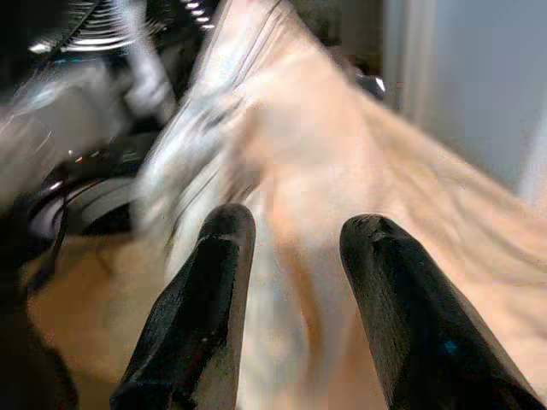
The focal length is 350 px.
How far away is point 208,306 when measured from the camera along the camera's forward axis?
0.203 feet

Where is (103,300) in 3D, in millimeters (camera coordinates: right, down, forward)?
(-389, 229, 794)

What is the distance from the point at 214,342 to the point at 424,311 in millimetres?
38

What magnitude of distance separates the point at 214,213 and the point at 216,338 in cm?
3.9

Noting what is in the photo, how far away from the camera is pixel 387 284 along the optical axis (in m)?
0.072

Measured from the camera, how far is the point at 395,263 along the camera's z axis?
73 millimetres

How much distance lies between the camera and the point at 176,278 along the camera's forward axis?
7.1cm

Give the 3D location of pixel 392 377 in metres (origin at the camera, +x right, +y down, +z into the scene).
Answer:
(0.023, 0.035, 0.067)

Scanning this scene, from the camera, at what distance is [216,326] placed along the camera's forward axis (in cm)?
6.0

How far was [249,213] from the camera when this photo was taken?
9.9 centimetres

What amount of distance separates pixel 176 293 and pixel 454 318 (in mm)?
51

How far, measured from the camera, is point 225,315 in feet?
0.204

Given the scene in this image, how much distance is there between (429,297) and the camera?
2.51 inches

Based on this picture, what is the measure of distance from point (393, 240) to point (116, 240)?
901 mm

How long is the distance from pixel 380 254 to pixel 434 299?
17 mm

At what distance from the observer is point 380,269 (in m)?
0.076

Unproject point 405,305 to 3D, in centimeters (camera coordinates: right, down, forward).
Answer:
(2.5, 2.0, 6.5)
